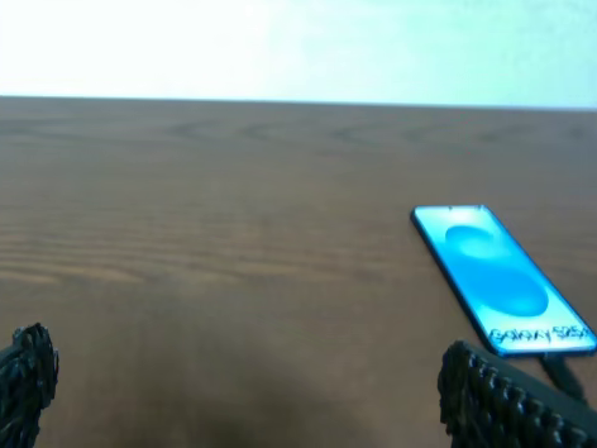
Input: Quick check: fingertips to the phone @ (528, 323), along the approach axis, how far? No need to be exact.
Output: Estimated 15 cm.
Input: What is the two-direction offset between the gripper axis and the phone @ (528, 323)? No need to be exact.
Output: The gripper should go 19 cm to the right and 11 cm down.
